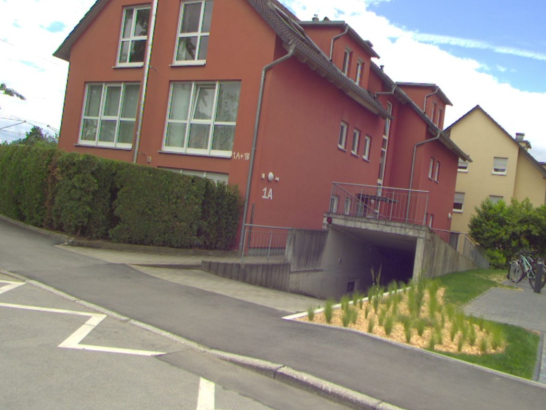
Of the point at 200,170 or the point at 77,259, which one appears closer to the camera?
the point at 77,259

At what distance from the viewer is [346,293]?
16026mm

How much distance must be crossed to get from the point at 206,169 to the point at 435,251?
7.26 meters

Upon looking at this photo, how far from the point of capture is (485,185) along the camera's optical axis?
31762 mm

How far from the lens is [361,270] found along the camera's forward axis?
1694cm

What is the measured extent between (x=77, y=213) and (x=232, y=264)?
11.4ft

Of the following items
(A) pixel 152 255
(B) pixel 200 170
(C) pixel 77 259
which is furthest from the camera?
(B) pixel 200 170

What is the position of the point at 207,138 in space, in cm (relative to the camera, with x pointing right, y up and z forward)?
(-202, 201, 1525)

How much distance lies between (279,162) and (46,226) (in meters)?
6.34

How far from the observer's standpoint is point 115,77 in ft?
56.6

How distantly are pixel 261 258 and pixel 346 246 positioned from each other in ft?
11.0

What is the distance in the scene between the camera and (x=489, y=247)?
84.6ft

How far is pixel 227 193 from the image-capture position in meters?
13.5

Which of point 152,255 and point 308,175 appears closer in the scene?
point 152,255

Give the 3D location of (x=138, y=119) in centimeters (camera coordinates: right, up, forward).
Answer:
(-445, 275, 1650)

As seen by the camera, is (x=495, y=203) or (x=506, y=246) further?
(x=495, y=203)

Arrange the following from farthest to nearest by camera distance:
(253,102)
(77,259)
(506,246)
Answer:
1. (506,246)
2. (253,102)
3. (77,259)

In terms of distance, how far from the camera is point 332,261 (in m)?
14.9

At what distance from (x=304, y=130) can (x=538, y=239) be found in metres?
18.6

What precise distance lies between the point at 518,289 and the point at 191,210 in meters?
9.99

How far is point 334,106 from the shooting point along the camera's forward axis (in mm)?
17006

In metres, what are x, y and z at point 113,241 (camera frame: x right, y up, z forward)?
(-3.57, -0.79, 11.23)

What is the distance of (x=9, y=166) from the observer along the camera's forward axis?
12682 millimetres
